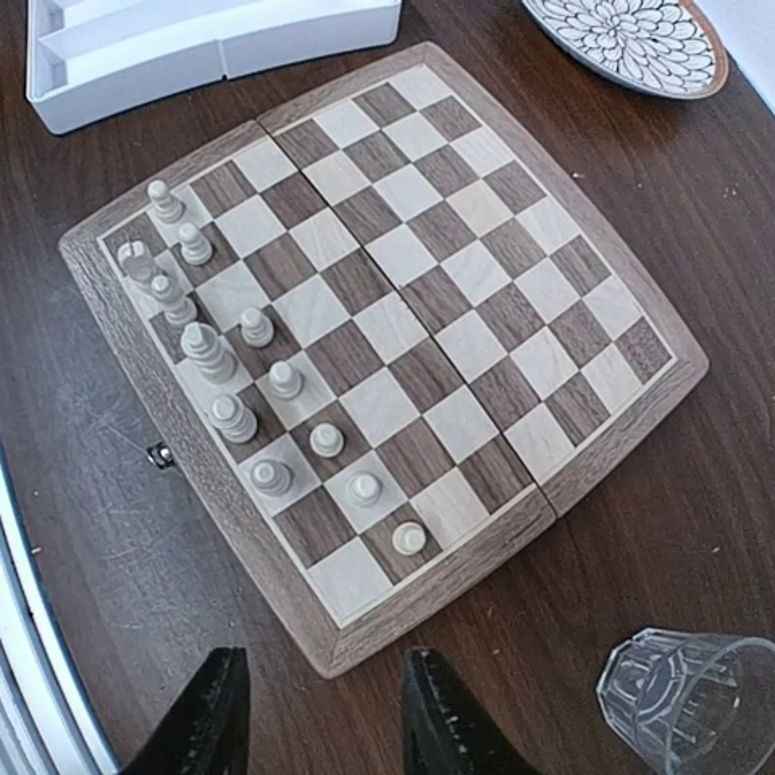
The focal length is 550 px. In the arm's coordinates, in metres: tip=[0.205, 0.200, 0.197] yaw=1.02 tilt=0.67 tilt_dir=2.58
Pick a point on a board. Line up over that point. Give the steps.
Board: at (349, 359)
Going straight down, the gripper lands at: (321, 586)
Gap right in the image ≈ 0.015 m
Gap up in the image ≈ 0.113 m
Image right, in the arm's axes = (cos(yaw), sin(yaw)) = (cos(1.02), sin(1.02)) = (0.523, 0.852)
Image up, in the arm's axes = (-sin(yaw), cos(yaw)) = (-0.852, 0.523)
Move = gap right × image right + gap up × image up = 0.015 × (0.523, 0.852) + 0.113 × (-0.852, 0.523) = (-0.088, 0.072) m
Target = tip + move = (0.205, 0.200) + (-0.088, 0.072) = (0.117, 0.272) m
Distance to move = √((-0.088)² + 0.072²) = 0.114 m
Lined up to begin with (within 0.02 m)? 0.114 ≥ 0.02, so no
